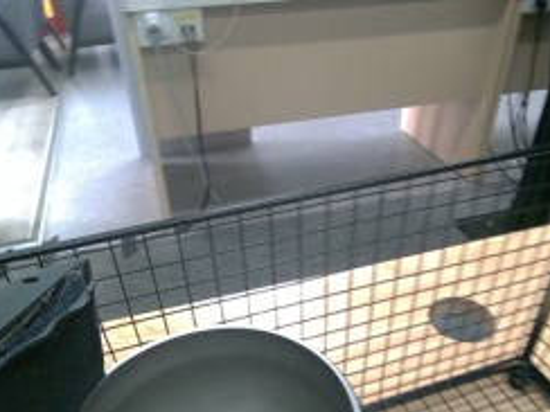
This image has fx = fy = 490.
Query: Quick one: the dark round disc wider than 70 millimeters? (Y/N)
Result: N.
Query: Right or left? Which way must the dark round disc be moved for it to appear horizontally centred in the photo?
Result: left
